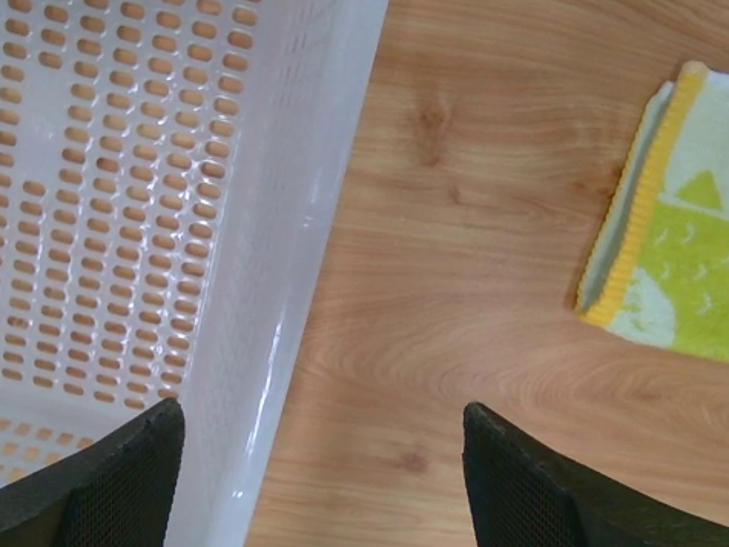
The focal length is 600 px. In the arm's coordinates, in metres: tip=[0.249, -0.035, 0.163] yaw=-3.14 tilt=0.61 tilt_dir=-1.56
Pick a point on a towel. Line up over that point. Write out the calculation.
Towel: at (696, 269)
Going straight down, the gripper lands at: (326, 298)
Error right in the picture ≈ 0.181 m
Error up in the picture ≈ 0.018 m
Picture right, in the arm's axes = (cos(yaw), sin(yaw)) = (cos(-3.14), sin(-3.14)) = (-1.000, -0.002)
Picture up, in the arm's axes = (-sin(yaw), cos(yaw)) = (0.002, -1.000)
Move = error right · picture right + error up · picture up = 0.181 · (-1.000, -0.002) + 0.018 · (0.002, -1.000) = (-0.181, -0.018) m
Target = tip + move = (0.249, -0.035) + (-0.181, -0.018) = (0.068, -0.053) m
Distance to move = √((-0.181)² + (-0.018)²) = 0.182 m
Lined up to begin with (within 0.02 m)? 0.182 ≥ 0.02, so no
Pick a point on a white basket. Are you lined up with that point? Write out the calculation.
White basket: at (89, 157)
Going straight down, the gripper lands at: (326, 298)
Error right in the picture ≈ -0.107 m
Error up in the picture ≈ 0.067 m
Picture right, in the arm's axes = (cos(yaw), sin(yaw)) = (cos(-3.14), sin(-3.14)) = (-1.000, -0.002)
Picture up, in the arm's axes = (-sin(yaw), cos(yaw)) = (0.002, -1.000)
Move = error right · picture right + error up · picture up = -0.107 · (-1.000, -0.002) + 0.067 · (0.002, -1.000) = (0.107, -0.067) m
Target = tip + move = (0.249, -0.035) + (0.107, -0.067) = (0.356, -0.102) m
Distance to move = √(0.107² + (-0.067)²) = 0.126 m
Lined up (within 0.02 m)? 0.126 ≥ 0.02, so no
